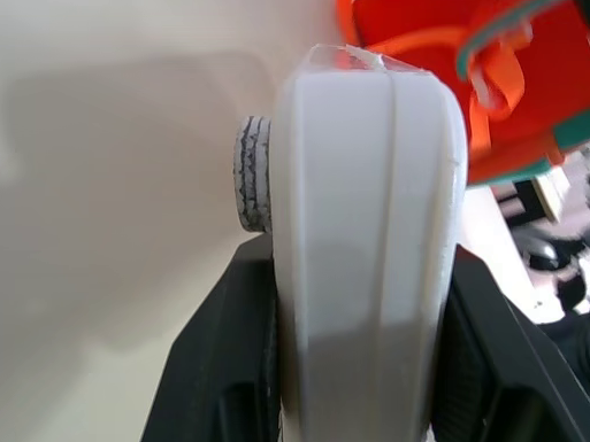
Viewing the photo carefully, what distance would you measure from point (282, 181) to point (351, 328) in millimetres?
22

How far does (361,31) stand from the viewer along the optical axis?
0.260 meters

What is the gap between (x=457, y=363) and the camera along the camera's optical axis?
0.061 meters

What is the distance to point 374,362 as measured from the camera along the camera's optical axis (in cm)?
6.4

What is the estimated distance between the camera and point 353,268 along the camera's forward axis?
6.1 centimetres

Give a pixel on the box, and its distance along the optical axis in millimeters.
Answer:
(367, 278), 61 millimeters

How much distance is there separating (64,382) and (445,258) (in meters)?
0.087

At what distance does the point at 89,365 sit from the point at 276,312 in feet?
0.207

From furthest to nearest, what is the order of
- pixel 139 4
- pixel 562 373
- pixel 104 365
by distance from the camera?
pixel 139 4 > pixel 104 365 > pixel 562 373

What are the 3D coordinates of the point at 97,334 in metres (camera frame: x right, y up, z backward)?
(-0.047, -0.027, -0.109)

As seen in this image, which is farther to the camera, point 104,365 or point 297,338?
point 104,365

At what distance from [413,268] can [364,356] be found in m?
0.014

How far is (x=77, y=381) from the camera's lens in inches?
4.05

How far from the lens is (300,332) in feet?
0.208

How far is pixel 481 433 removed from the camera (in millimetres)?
56

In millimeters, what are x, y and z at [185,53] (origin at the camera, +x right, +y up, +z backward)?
(-38, 59, -159)

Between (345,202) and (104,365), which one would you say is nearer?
(345,202)

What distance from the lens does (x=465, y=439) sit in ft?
0.193
